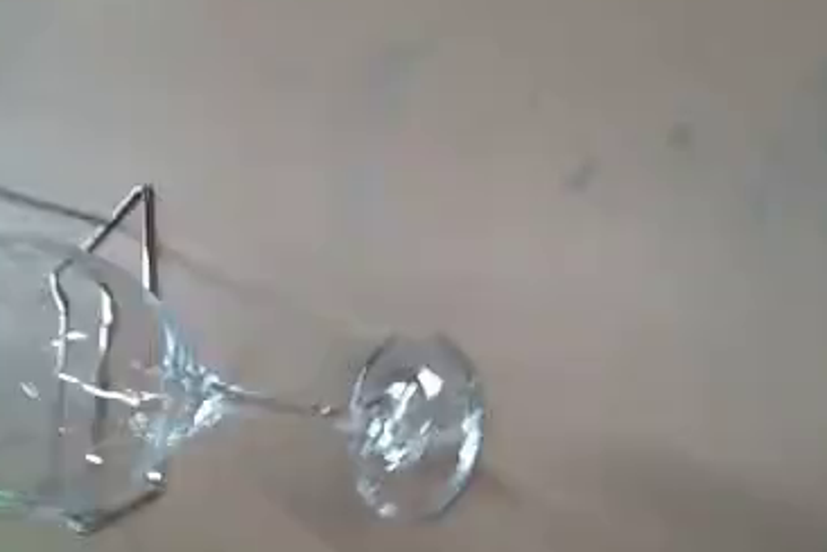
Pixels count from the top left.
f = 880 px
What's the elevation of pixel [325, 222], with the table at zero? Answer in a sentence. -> Its height is 0.0 centimeters.
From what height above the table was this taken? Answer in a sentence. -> It's 22.3 centimeters up.
